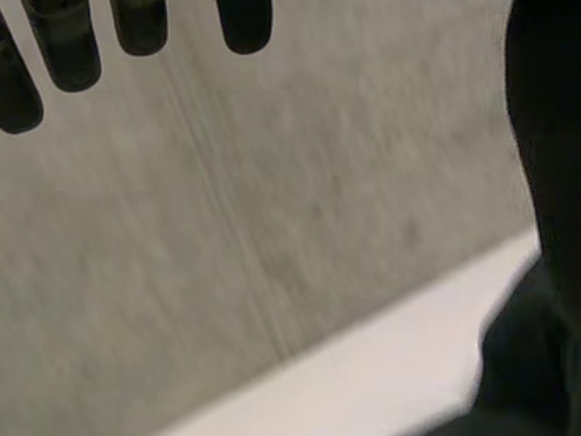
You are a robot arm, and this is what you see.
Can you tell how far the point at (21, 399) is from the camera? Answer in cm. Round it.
57 centimetres
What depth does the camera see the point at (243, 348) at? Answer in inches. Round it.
27 inches
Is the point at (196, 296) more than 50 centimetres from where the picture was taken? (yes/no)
Yes
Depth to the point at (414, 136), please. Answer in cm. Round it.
79 centimetres
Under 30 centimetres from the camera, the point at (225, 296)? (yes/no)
No
